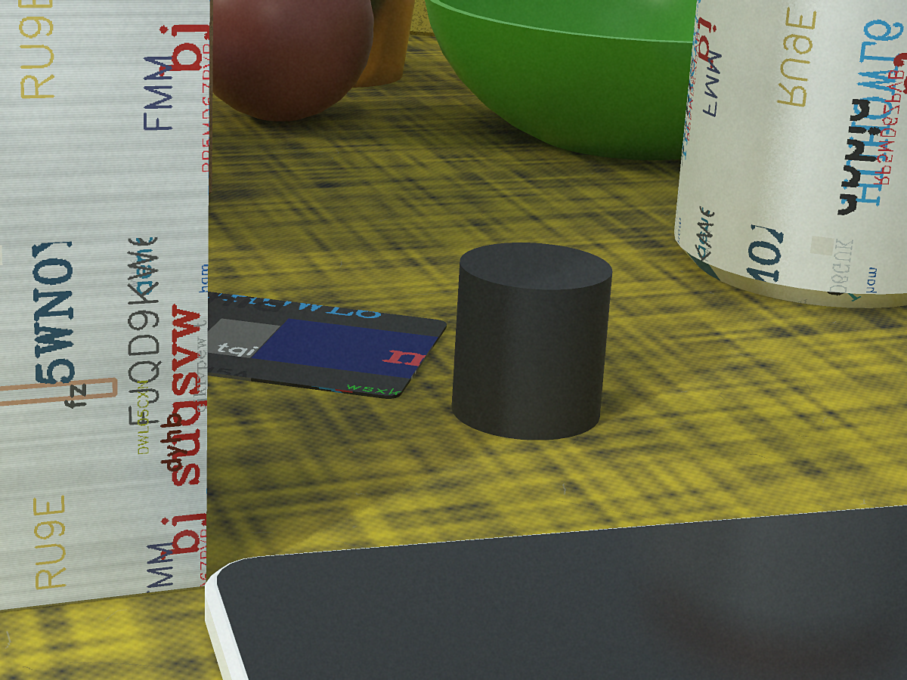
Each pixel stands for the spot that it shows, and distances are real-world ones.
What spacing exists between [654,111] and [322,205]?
0.116 m

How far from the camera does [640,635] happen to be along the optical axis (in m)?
0.293

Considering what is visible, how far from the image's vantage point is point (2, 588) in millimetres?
304

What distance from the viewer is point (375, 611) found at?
0.972 feet

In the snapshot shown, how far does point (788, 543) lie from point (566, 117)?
29.1 cm

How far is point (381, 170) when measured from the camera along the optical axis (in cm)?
59.2

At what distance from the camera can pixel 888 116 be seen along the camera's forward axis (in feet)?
1.508

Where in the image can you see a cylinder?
(530, 340)

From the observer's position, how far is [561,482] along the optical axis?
1.207ft

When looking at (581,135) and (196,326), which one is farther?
(581,135)

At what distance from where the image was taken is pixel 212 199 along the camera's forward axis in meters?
0.549

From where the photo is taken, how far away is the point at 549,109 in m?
0.596

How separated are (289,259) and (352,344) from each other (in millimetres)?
70

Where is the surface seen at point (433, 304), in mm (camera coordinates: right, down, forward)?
(-5, -9, 468)

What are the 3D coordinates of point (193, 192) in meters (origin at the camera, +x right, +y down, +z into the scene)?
(-0.042, -0.024, 0.292)

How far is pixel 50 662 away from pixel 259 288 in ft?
0.634

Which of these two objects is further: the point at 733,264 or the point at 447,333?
the point at 733,264
